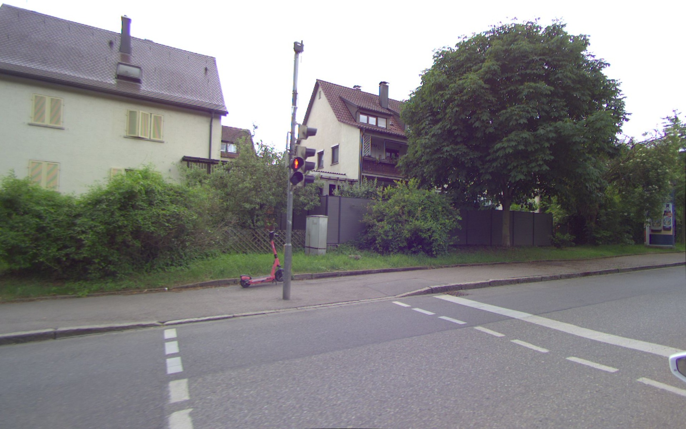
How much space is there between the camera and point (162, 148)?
1850cm

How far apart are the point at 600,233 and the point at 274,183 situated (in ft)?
74.2

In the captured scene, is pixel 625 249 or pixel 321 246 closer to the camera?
pixel 321 246

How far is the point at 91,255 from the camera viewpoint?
7725 millimetres

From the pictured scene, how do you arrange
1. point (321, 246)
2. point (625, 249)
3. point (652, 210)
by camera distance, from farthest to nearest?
point (652, 210)
point (625, 249)
point (321, 246)

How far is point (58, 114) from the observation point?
53.6 feet

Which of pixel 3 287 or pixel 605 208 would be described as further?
pixel 605 208

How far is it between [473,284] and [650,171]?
650 inches

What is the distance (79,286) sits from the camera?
24.1ft

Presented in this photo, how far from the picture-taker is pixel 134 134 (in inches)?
701

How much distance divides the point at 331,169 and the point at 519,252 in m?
14.4

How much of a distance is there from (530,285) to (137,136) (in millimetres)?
18561

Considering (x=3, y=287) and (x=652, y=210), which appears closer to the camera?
(x=3, y=287)

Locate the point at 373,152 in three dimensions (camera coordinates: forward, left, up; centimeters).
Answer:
(2532, -201, 444)

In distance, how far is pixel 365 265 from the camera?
34.2 feet

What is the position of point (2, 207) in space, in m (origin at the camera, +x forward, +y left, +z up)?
(7.17, 6.99, 0.20)

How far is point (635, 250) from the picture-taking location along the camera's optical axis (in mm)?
18628

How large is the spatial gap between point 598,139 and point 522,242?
8.45m

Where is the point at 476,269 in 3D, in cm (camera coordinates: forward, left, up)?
(1067, -397, -152)

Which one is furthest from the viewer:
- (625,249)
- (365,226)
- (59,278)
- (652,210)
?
(652,210)

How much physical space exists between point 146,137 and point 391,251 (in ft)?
46.0

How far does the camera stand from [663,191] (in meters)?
21.4

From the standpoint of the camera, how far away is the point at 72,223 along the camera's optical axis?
25.5 feet
